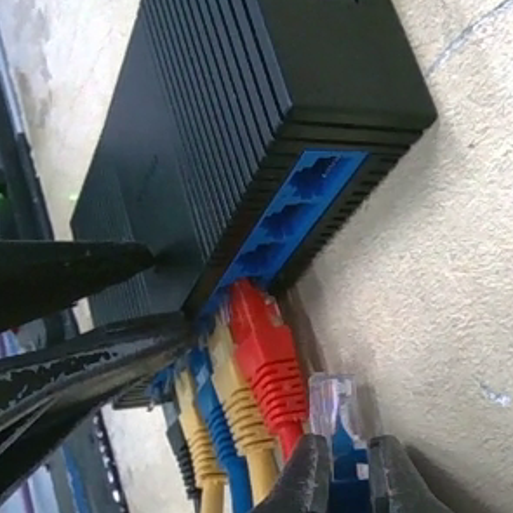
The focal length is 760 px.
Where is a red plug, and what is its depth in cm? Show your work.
Position in the image: (268, 364)
Edge pixels: (243, 375), (297, 360)
Apparent size = sqrt((297 - 243)**2 + (375 - 360)**2) = 56 px
Physical size ~ 1.2 cm
Distance = focal length * physical size / apparent size = 760 * 1.2 / 56 = 16.3 cm
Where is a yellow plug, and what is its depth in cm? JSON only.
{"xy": [242, 413], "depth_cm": 17.2}
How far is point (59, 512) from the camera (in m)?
0.422
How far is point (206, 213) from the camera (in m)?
0.149
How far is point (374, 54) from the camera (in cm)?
12.8
